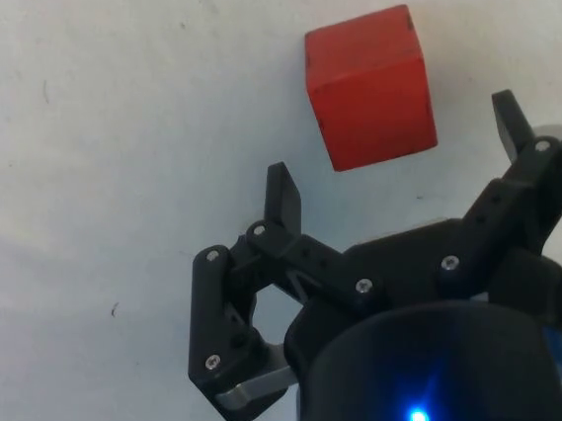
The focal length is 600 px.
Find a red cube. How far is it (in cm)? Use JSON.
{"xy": [367, 81], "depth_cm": 24.9}
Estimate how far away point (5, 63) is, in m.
0.293
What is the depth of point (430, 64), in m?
0.300
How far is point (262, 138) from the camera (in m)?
0.327
